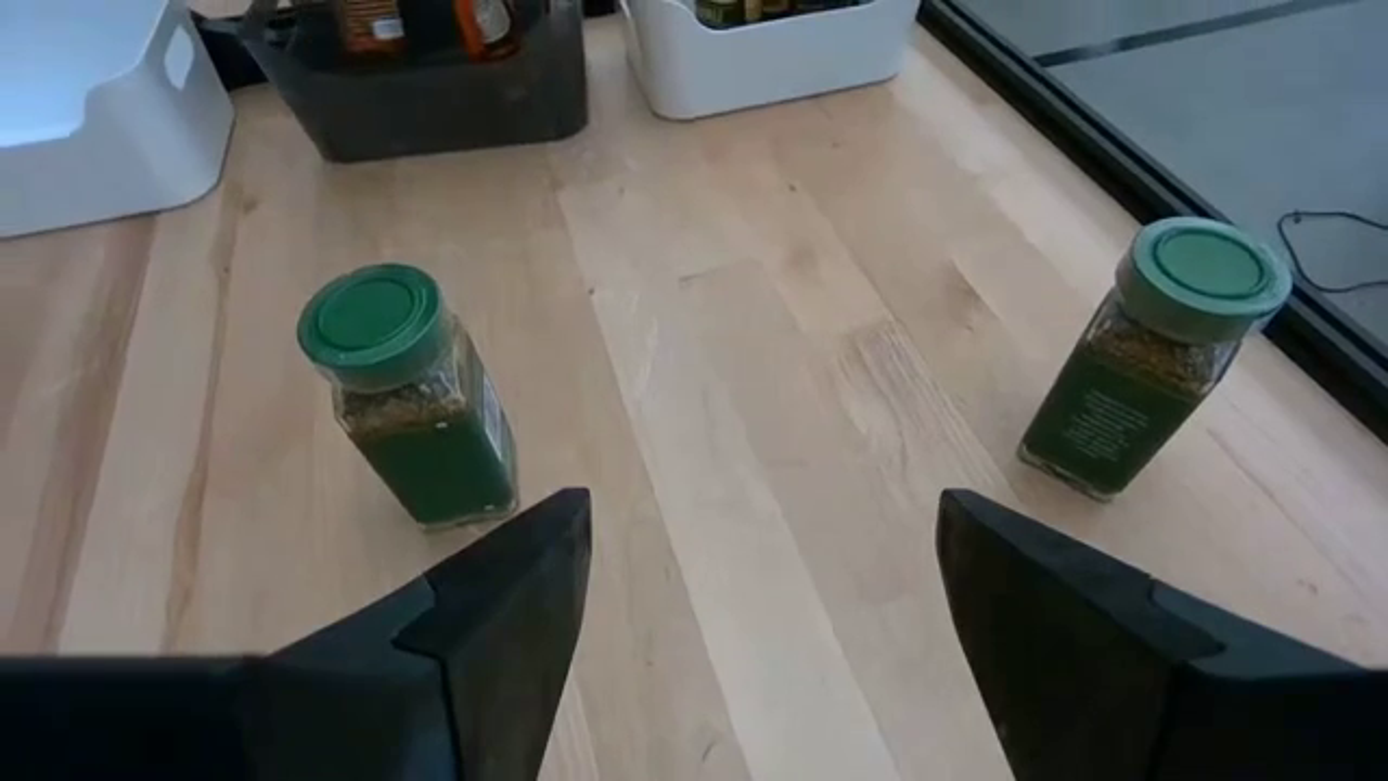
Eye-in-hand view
how long the green-lidded spice jar at (1202, 283) in real life
Use millimetres. A rough figure will do. Digits only.
Answer:
109
